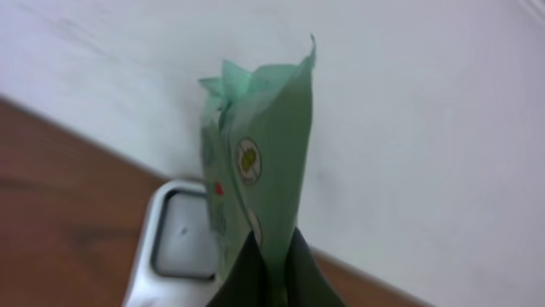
the point at [412, 84] depth value (m)	0.259
range to the point at [178, 84] (m)	0.261
depth reading for the point at [174, 17] (m)	0.232
measured depth of the point at [20, 52] (m)	0.261
distance camera to the point at [341, 78] (m)	0.257
the point at [174, 17] / the point at [340, 70] distance (m)	0.153
